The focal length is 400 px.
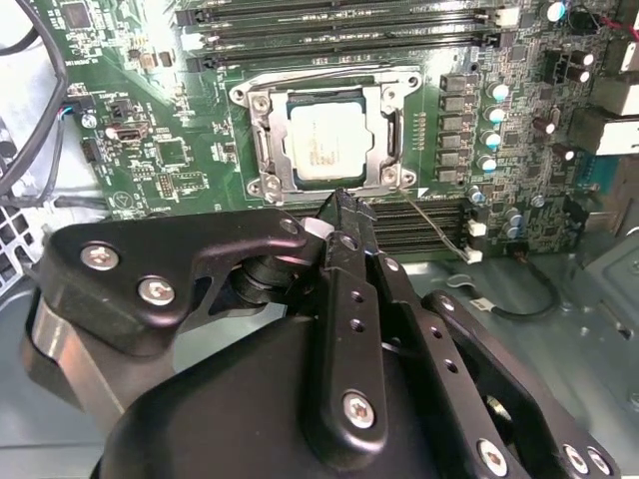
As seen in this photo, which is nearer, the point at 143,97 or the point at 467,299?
the point at 143,97

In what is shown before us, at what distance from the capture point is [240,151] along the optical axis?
0.758ft

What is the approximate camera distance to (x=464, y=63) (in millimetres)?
205

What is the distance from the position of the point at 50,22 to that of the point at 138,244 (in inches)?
7.49

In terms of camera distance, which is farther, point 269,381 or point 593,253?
point 593,253

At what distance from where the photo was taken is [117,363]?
0.214ft

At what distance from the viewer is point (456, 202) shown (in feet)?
0.799

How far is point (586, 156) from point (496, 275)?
8.7cm

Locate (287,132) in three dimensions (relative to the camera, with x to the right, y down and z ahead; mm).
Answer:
(-17, -58, 217)

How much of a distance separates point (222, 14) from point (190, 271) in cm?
16.3

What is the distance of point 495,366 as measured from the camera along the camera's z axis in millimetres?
99

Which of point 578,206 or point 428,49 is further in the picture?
point 578,206

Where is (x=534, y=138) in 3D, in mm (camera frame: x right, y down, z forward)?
(124, -57, 225)

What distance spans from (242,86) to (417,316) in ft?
0.542

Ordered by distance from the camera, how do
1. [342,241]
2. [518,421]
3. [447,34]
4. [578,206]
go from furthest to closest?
[578,206] → [447,34] → [342,241] → [518,421]

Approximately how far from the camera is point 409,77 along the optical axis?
0.208m

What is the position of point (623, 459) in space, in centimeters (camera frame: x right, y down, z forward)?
(12.0, 8.7, 15.4)

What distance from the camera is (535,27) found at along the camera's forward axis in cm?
19.6

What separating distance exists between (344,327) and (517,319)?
181 millimetres

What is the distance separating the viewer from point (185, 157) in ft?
0.766

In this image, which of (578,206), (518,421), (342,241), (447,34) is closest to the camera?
(518,421)

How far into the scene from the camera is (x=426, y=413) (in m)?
0.075

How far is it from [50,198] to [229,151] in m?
0.134
